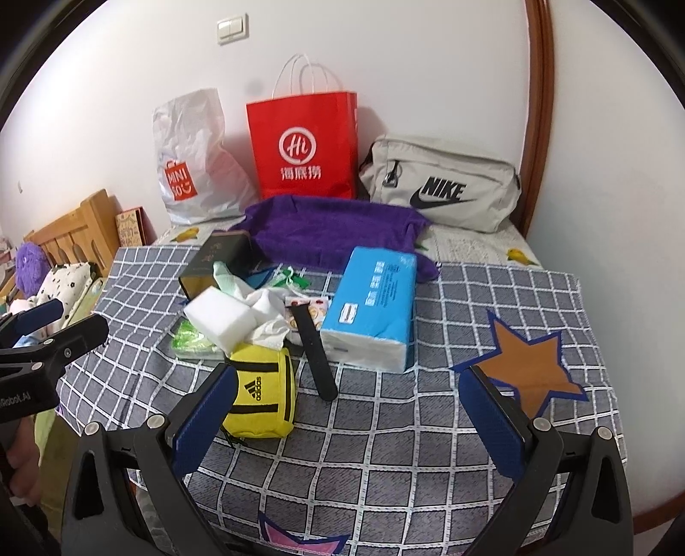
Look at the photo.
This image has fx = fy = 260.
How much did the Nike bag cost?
Can't tell from the photo.
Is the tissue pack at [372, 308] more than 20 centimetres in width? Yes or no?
No.
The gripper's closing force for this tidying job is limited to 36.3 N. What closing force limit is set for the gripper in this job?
36.3 N
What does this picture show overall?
A gripper reaches over a grey checked surface holding a pile of items such as a yellow pouch and a blue pack, with shopping bags, a purple cloth and a Nike bag behind them.
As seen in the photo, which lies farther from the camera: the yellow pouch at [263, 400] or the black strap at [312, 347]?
The black strap.
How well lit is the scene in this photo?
The scene is brightly and fairly evenly lit.
